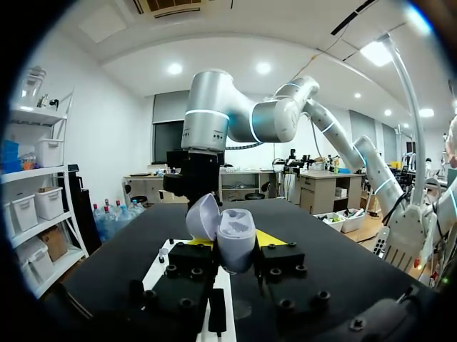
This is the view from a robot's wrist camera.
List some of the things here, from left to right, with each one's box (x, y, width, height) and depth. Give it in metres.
plastic water bottle: [113, 200, 8, 17], 1.354 m
plastic water bottle: [117, 205, 17, 25], 1.289 m
plastic water bottle: [132, 200, 12, 16], 1.500 m
white storage bin: [313, 212, 32, 20], 1.347 m
white storage bin: [337, 209, 28, 24], 1.317 m

